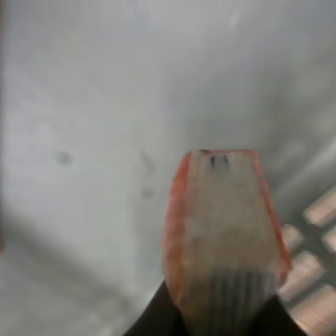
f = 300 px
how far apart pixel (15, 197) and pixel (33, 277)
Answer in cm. 5.6 centimetres
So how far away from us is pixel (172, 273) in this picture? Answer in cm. 6.9 centimetres
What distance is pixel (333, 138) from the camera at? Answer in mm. 153 millimetres
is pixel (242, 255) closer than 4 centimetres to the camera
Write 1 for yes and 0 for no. 0
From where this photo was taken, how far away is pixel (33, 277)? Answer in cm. 19.6 centimetres
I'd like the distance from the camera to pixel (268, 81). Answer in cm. 14.2 centimetres
